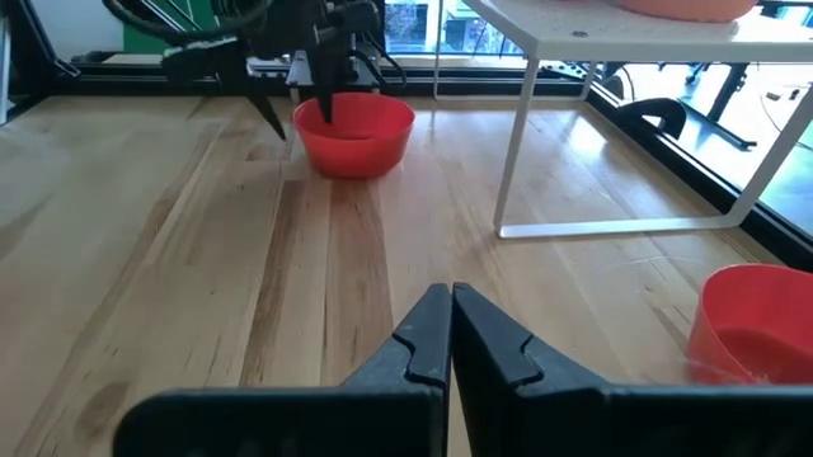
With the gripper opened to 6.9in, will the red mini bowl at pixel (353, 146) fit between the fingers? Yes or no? yes
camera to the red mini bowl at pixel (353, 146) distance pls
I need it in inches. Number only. 14.4
